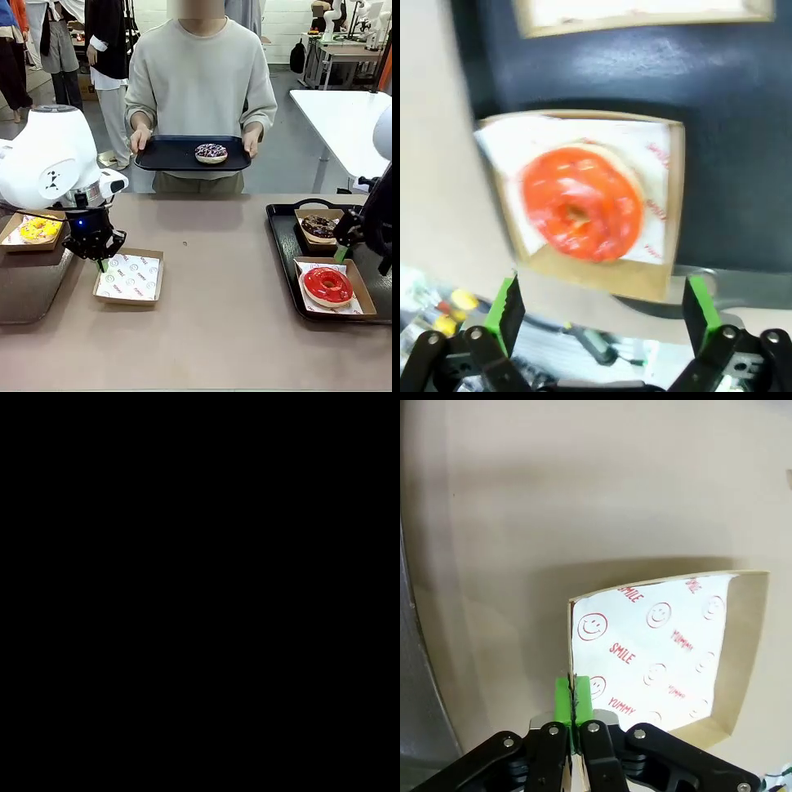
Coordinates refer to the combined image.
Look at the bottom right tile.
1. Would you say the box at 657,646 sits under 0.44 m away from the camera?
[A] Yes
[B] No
A
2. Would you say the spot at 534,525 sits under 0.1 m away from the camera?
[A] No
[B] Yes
A
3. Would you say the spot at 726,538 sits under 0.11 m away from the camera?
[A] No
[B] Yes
A
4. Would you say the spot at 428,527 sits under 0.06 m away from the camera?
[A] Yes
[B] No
B
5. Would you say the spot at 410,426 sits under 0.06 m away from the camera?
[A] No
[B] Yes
A
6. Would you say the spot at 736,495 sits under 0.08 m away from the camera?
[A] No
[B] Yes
A
